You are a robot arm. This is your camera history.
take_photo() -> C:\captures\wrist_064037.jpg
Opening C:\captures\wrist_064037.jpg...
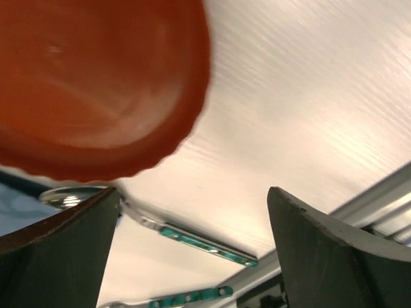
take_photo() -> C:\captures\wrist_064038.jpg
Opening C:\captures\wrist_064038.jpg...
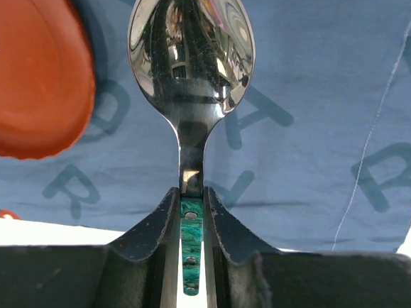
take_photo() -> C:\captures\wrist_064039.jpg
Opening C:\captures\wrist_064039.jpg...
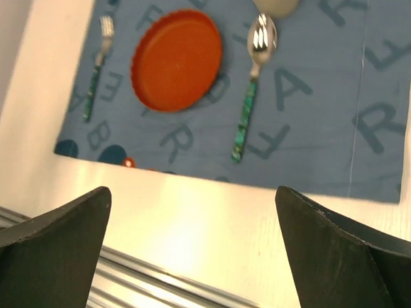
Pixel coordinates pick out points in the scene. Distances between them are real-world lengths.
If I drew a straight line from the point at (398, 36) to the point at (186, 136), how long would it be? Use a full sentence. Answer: The vector from the point at (398, 36) to the point at (186, 136) has a length of 11.9 in.
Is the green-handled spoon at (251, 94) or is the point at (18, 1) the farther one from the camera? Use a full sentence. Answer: Between the green-handled spoon at (251, 94) and the point at (18, 1), the greater distance from the camera belongs to the point at (18, 1).
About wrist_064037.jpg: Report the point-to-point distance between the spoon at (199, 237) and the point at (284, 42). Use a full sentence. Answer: The real-world distance between the spoon at (199, 237) and the point at (284, 42) is approximately 7.1 in.
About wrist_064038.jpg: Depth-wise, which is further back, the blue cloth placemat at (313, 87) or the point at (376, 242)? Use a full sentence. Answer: Of the blue cloth placemat at (313, 87) and the point at (376, 242), the camera is farther from the point at (376, 242).
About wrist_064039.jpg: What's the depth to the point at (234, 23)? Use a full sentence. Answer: The distance from the camera to the point at (234, 23) is 17.1 in.
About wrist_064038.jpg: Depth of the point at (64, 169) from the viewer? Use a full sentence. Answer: The distance from the camera to the point at (64, 169) is 9.8 in.
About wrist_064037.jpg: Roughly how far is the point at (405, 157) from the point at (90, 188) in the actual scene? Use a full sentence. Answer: Taking depth into account, the point at (405, 157) and the point at (90, 188) are 9.0 in apart.
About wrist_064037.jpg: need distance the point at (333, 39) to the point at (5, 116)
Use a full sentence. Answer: Between the point at (333, 39) and the point at (5, 116), the distance is 7.9 in.
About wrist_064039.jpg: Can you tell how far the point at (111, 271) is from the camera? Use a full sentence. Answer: Along the camera's viewing axis, the point at (111, 271) is 17.7 in out.
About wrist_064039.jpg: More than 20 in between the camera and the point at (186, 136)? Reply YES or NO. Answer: NO
